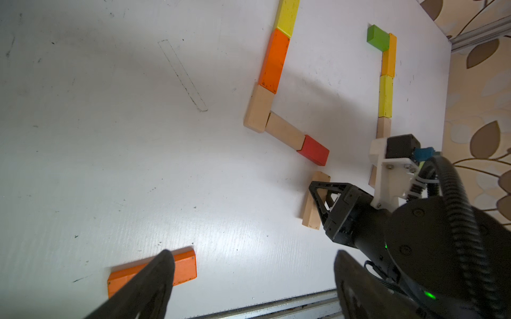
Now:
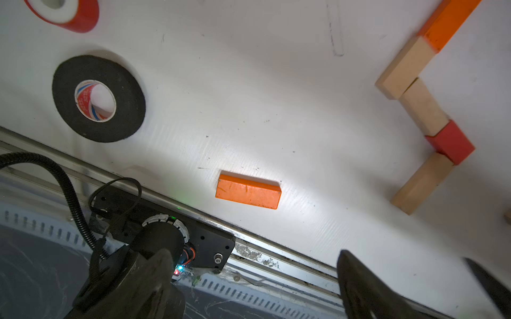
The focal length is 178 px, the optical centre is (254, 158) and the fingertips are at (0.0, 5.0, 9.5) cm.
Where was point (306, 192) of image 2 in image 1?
[224, 239]
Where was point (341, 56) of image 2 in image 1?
[206, 111]
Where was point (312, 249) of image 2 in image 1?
[254, 295]
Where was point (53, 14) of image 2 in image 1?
out of view
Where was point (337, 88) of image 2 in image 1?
[213, 136]
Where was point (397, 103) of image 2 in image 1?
[267, 133]
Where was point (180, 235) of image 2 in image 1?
out of view
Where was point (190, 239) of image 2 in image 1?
out of view
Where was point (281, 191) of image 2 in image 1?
[195, 254]
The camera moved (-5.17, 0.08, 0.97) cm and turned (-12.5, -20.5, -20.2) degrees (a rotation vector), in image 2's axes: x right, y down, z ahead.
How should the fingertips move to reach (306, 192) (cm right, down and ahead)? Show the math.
Same point in image 1: (224, 239)
Lens distortion: small
With the camera's turn undone = (224, 239) rotated by (12.5, 20.5, 20.2) degrees = (269, 192)
Parallax in x = 269 - 306 = -37 px
Pixels from centre = 269 - 254 = 15 px
Depth = (focal length * move right - pixels from centre * move ahead) / parallax = (178 * (-5.17) - 15 * 0.97) / (-37) = (-920.26 - 14.55) / (-37) = -934.81 / (-37) = 25.3 cm
Right of the camera ~ 7.5 cm
Down from the camera ~ 4.4 cm
From the fingertips = (right, down, depth) - fingertips = (7.5, 4.4, 25.3) - (0.0, 5.0, 9.5) = (7.5, -0.6, 15.8) cm
Between the fingers? no
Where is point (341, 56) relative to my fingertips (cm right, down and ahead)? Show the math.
Same point in image 1: (206, 111)
Lens distortion: small
With the camera's turn undone = (206, 111) rotated by (12.5, 20.5, 20.2) degrees = (296, 64)
Parallax in x = 296 - 341 = -45 px
Pixels from centre = 296 - 254 = 42 px
Depth = (focal length * move right - pixels from centre * move ahead) / parallax = (178 * (-5.17) - 42 * 0.97) / (-45) = (-920.26 - 40.74) / (-45) = -961 / (-45) = 21.4 cm
Right of the camera ~ 10.5 cm
Down from the camera ~ -11.5 cm
From the fingertips = (right, down, depth) - fingertips = (10.5, -11.5, 21.4) - (0.0, 5.0, 9.5) = (10.5, -16.5, 11.9) cm
Between the fingers? no
